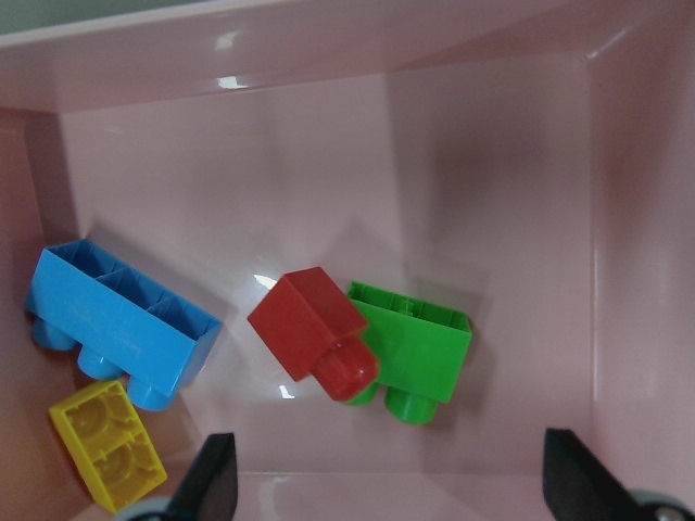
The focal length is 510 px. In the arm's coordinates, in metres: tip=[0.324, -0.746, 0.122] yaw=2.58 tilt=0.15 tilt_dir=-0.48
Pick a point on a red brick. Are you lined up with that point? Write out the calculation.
Red brick: at (315, 325)
Spot straight below the gripper: (401, 359)
Offset right in the image: about -0.031 m
Offset up in the image: about 0.027 m
Image right, in the arm's axes = (cos(yaw), sin(yaw)) = (cos(2.58), sin(2.58)) = (-0.846, 0.533)
Image up, in the arm's axes = (-sin(yaw), cos(yaw)) = (-0.533, -0.846)
Move = offset right * image right + offset up * image up = -0.031 * (-0.846, 0.533) + 0.027 * (-0.533, -0.846) = (0.012, -0.039) m
Goal = tip + move = (0.324, -0.746) + (0.012, -0.039) = (0.336, -0.785) m
Distance to move = sqrt(0.012^2 + (-0.039)^2) = 0.041 m
Lined up (within 0.02 m)? 0.041 >= 0.02, so no
